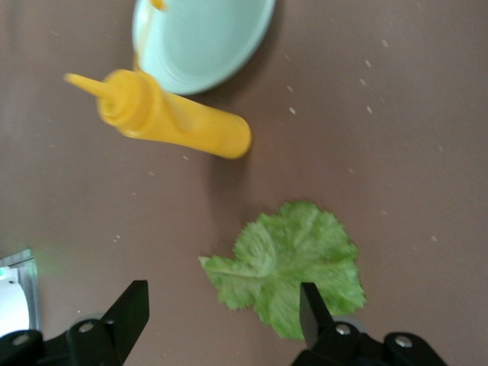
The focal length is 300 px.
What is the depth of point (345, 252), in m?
0.256
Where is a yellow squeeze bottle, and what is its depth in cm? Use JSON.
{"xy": [145, 112], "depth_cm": 19.9}
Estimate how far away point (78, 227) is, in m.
0.463
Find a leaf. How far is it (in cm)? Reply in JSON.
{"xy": [292, 247], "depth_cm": 27.5}
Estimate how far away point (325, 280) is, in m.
0.256
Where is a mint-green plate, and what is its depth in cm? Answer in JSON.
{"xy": [200, 41], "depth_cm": 35.0}
